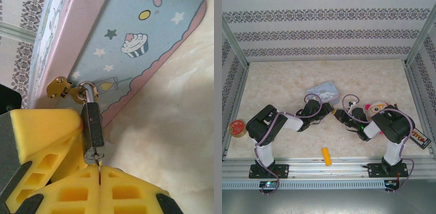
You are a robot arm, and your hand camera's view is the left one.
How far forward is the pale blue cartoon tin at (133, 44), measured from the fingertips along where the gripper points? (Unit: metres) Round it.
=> Approx. 0.04 m.
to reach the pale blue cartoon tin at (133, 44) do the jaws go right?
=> Yes.
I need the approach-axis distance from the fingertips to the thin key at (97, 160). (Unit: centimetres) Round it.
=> Approx. 1 cm.
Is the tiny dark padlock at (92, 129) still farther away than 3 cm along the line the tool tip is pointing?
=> No.
